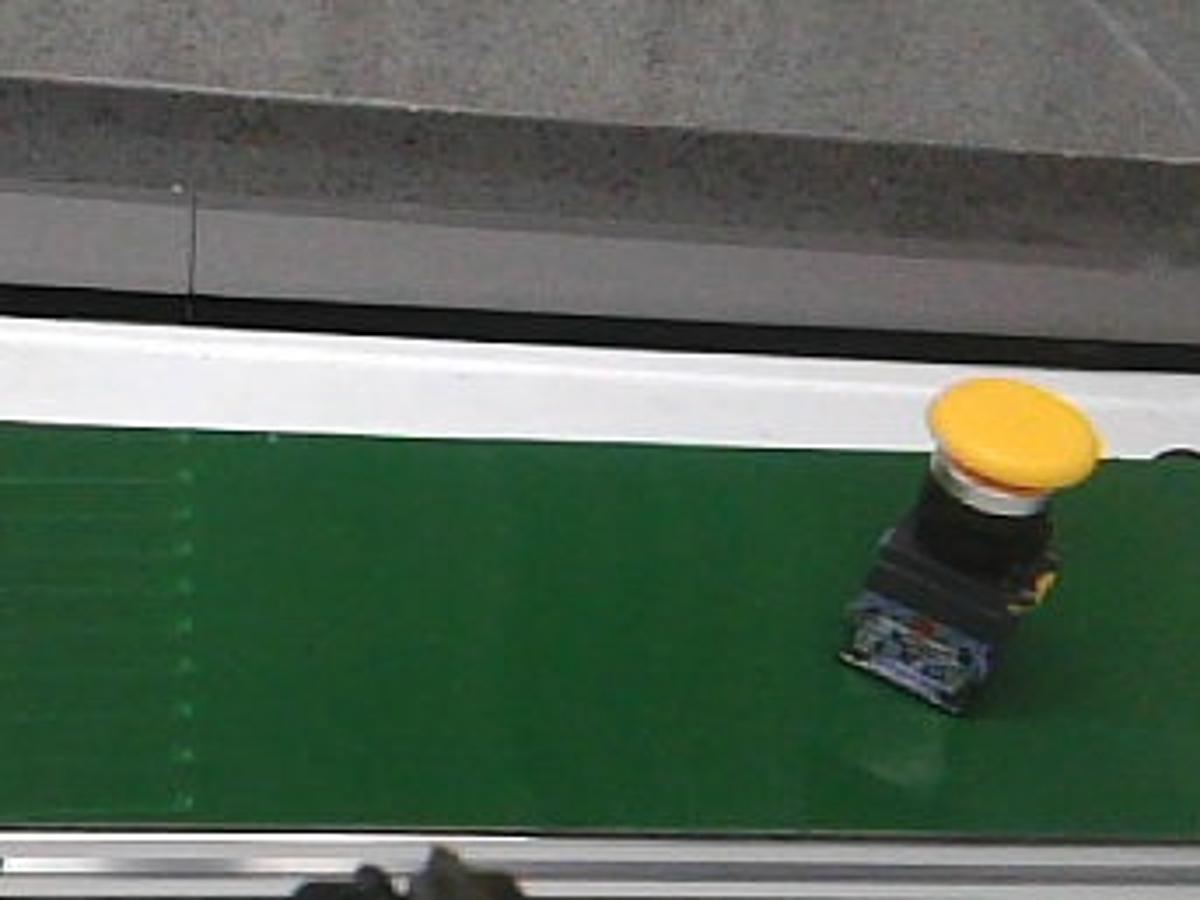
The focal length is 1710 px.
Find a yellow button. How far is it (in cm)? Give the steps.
Pixel: (1016, 435)
Opposite edges: (931, 407), (1094, 461)
Span in the image = sqrt((1094 - 931)^2 + (461 - 407)^2) = 172 px
True span ≈ 3.7 cm
Distance = focal length * true span / span in the image = 1710 * 3.7 / 172 = 36.8 cm
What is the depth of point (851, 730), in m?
0.42
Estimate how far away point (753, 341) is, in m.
0.68
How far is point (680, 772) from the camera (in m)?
0.40
